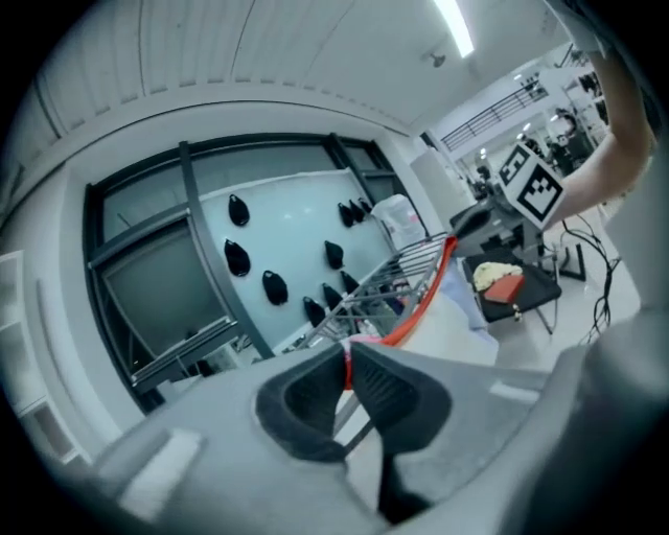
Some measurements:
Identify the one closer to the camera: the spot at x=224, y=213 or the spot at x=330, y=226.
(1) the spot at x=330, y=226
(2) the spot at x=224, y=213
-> (2)
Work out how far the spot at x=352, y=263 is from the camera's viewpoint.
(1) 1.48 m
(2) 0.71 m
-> (1)
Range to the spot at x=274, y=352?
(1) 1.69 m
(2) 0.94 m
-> (2)
